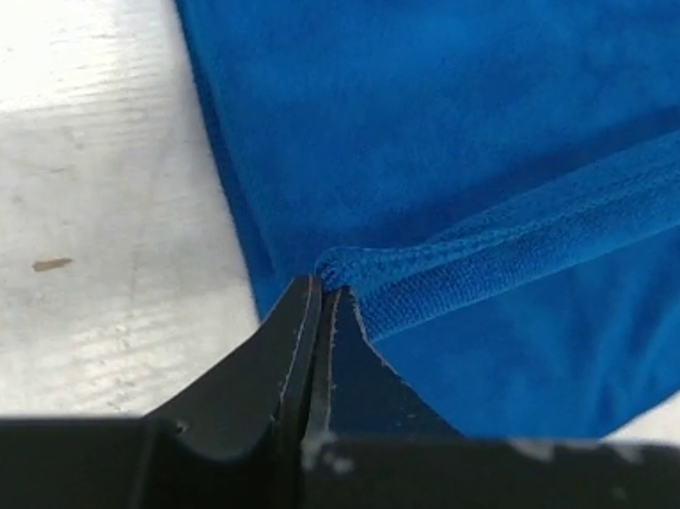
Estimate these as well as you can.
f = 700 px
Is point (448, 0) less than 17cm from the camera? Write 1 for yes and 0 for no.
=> 0
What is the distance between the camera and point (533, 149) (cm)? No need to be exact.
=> Roughly 26cm from the viewpoint.
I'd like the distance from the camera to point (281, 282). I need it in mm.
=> It's roughly 260mm from the lens.
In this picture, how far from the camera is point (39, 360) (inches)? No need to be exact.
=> It's roughly 9in from the lens.
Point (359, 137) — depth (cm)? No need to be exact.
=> About 24cm.
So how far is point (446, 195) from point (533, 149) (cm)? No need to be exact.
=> ~4cm
